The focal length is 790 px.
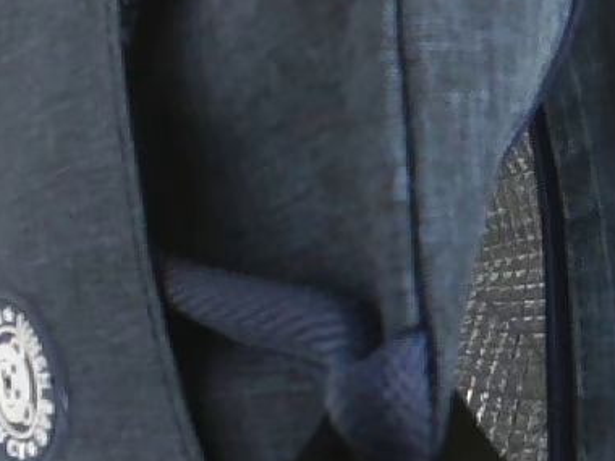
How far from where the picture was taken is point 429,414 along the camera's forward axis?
0.294 feet

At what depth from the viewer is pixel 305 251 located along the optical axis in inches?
4.39

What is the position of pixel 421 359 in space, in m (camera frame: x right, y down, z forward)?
(0.013, 0.015, 0.091)

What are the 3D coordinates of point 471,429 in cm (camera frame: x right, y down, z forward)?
(2.0, 2.4, 9.6)

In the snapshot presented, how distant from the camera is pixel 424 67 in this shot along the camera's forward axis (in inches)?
3.74

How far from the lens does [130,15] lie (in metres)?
0.141

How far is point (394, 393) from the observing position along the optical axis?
9.0 centimetres

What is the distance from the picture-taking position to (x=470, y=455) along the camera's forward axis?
0.303 feet

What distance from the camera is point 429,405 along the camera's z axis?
0.090 m

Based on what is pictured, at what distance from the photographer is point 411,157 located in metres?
0.095

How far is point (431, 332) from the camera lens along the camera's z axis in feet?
0.303

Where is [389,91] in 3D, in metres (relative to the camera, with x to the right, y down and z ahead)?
(0.010, -0.017, 0.096)
